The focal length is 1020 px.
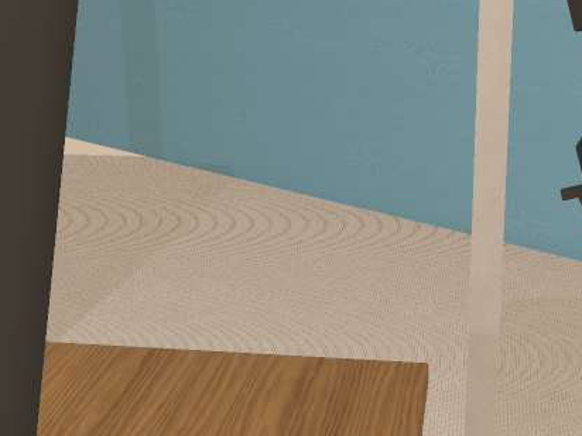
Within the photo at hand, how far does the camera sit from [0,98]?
443 mm

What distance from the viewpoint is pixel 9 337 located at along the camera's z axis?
1.569ft

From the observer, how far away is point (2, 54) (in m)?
0.438

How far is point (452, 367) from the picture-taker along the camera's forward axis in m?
2.772
